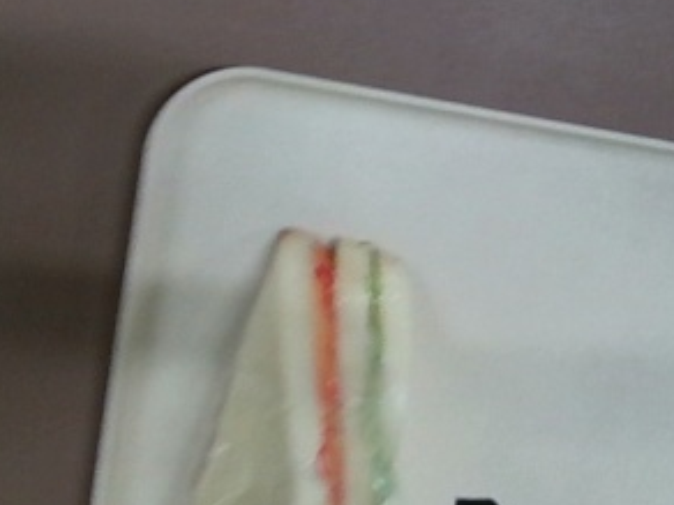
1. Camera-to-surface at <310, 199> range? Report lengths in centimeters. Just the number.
32.6
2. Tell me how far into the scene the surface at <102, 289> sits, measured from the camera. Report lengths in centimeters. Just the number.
32.6
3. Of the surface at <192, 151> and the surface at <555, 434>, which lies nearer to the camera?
surface at <192, 151>
